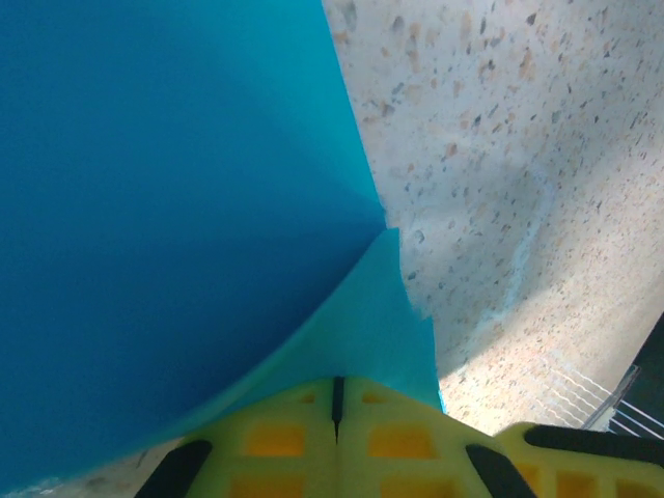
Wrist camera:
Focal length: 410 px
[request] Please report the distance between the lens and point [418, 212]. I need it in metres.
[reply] 0.086 m
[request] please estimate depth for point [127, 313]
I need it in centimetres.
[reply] 5.4 cm
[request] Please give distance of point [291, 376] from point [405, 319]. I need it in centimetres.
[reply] 3.3 cm
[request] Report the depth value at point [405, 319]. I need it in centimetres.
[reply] 9.8 cm
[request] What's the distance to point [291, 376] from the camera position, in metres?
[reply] 0.079 m
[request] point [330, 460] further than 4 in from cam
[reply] no
